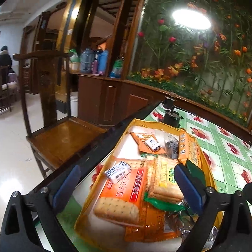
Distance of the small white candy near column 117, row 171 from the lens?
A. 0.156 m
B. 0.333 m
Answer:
A
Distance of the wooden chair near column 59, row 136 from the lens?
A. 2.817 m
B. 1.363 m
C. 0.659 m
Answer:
C
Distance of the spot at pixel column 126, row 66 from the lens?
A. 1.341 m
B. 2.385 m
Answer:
A
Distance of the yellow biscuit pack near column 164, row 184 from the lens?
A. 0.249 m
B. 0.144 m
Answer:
B
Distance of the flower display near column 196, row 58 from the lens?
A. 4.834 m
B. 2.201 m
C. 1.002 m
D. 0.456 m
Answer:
C
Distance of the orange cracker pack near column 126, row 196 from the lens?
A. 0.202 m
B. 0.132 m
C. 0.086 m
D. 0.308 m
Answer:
B
